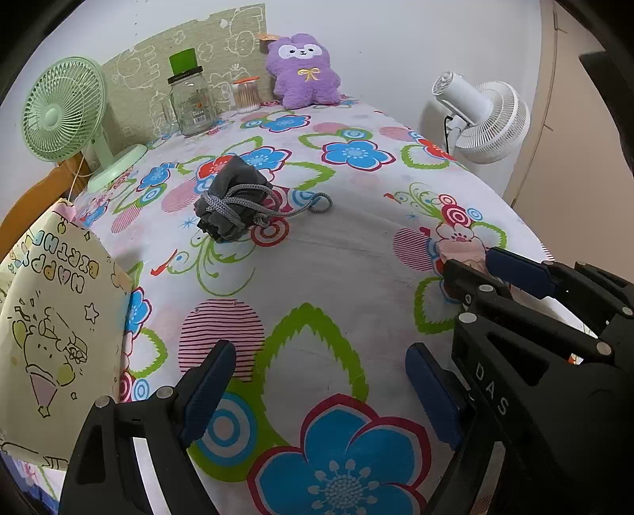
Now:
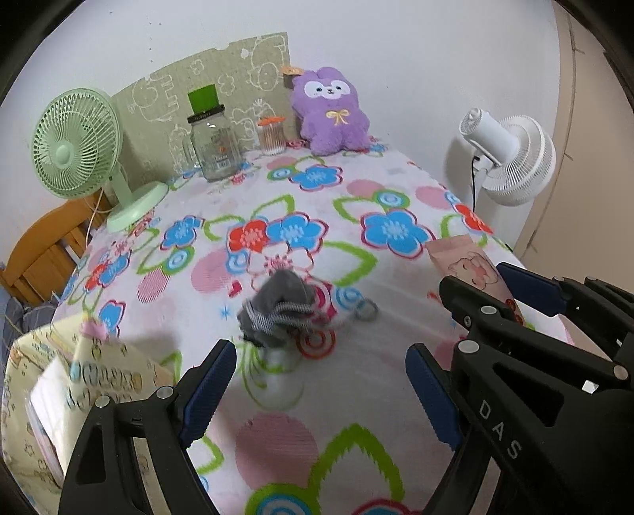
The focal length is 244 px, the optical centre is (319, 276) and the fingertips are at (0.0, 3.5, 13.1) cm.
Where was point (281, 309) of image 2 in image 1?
[235, 190]
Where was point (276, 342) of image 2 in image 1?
[229, 227]
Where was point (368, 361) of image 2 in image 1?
[322, 245]
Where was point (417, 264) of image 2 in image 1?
[374, 174]
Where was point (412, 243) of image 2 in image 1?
[371, 161]
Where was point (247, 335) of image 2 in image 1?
[202, 221]
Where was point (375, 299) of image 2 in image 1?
[329, 195]
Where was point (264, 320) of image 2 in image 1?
[218, 200]
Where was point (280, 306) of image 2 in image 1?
[234, 188]
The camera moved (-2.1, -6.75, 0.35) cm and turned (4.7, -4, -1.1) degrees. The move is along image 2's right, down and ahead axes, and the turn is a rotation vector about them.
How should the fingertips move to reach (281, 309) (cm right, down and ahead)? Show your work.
Same point in image 1: (235, 190)
Lens distortion: too large to triangulate
Estimated depth ≈ 15.4 cm
Right of the camera = (x − centre x) × depth ÷ focal length = (281 − 319) × 15.4 ÷ 244 = -2.4 cm
Down from the camera = (y − centre y) × depth ÷ focal length = (309 − 276) × 15.4 ÷ 244 = 2.1 cm
From the fingertips = (right, down, depth) − fingertips = (-2.4, 2.1, 15.4) − (0.0, 3.5, 13.1) = (-2.4, -1.4, 2.3) cm
Between the fingers? no
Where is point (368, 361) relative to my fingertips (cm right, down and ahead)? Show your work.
Same point in image 1: (322, 245)
Lens distortion: small
With the camera's turn undone = (322, 245) rotated by (-4.7, 4, 1.1) degrees = (339, 265)
Disparity in y = 265 − 361 = -96 px
Pixels from centre = 265 − 276 = -11 px
Depth = (focal length × move down − pixels from centre × move ahead) ÷ disparity = (244 × (-6.75) − (-11) × 0.35) ÷ (-96) = (-1647 − (-3.85)) ÷ (-96) = -1643.15 ÷ (-96) = 17.1 cm
Right of the camera ≈ 3.7 cm
Down from the camera ≈ 6.3 cm
From the fingertips = (right, down, depth) − fingertips = (3.7, 6.3, 17.1) − (0.0, 3.5, 13.1) = (3.7, 2.8, 4.0) cm
Between the fingers? no
